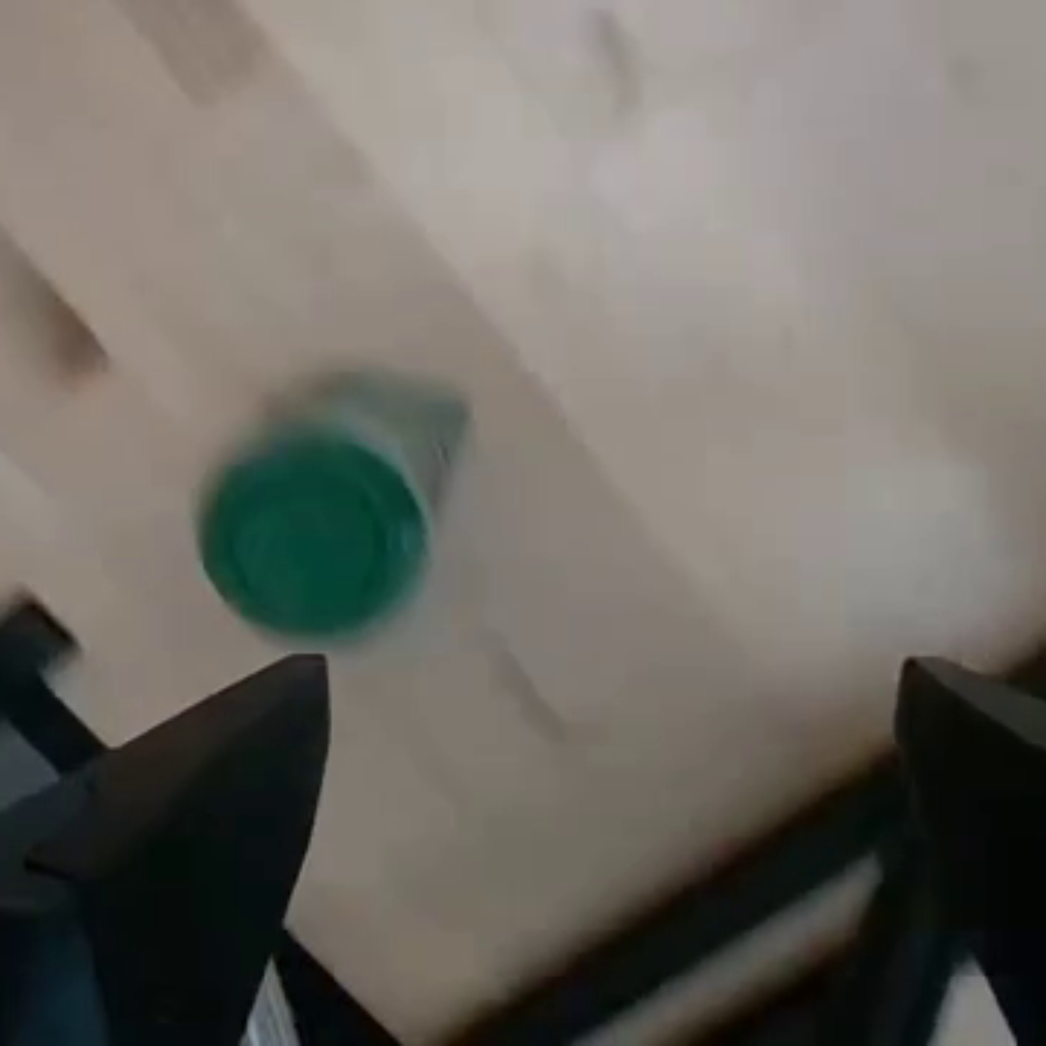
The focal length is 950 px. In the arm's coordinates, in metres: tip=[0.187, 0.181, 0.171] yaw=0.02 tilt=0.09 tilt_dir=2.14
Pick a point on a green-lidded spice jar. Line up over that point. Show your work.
Green-lidded spice jar: at (323, 504)
Where the gripper would land: (592, 426)
Error right in the image ≈ -0.052 m
Error up in the image ≈ 0.004 m
Image right, in the arm's axes = (cos(yaw), sin(yaw)) = (cos(0.02), sin(0.02)) = (1.000, 0.020)
Image up, in the arm's axes = (-sin(yaw), cos(yaw)) = (-0.020, 1.000)
Move = error right * image right + error up * image up = -0.052 * (1.000, 0.020) + 0.004 * (-0.020, 1.000) = (-0.052, 0.003) m
Target = tip + move = (0.187, 0.181) + (-0.052, 0.003) = (0.135, 0.184) m
Length of the move = sqrt((-0.052)^2 + 0.003^2) = 0.052 m
Lined up before moving (within 0.02 m)? 0.052 >= 0.02, so no
